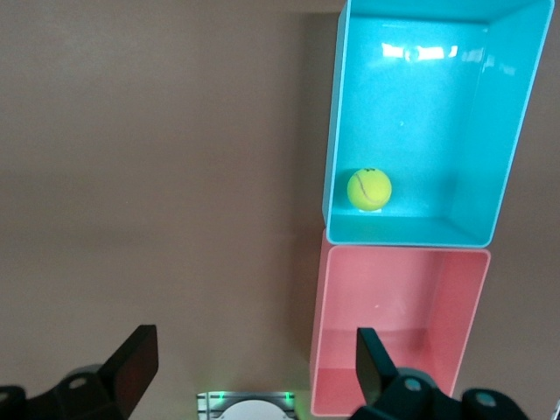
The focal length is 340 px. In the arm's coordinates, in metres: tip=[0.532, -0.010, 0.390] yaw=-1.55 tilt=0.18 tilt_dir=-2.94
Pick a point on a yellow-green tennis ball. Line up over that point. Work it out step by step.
Yellow-green tennis ball: pixel (368, 190)
Spot straight below the gripper: (264, 177)
Offset right in the picture ≈ 0.151 m
Offset up in the picture ≈ -0.008 m
Picture right, in the arm's axes = (cos(yaw), sin(yaw)) = (cos(-1.55), sin(-1.55)) = (0.021, -1.000)
Picture up, in the arm's axes = (-sin(yaw), cos(yaw)) = (1.000, 0.021)
Move = offset right * picture right + offset up * picture up = 0.151 * (0.021, -1.000) + (-0.008) * (1.000, 0.021) = (-0.005, -0.151) m
New position = tip + move = (0.532, -0.010) + (-0.005, -0.151) = (0.527, -0.161) m
Distance to move = sqrt((-0.005)^2 + (-0.151)^2) = 0.151 m
Lined up before moving (within 0.02 m)? 0.151 >= 0.02, so no
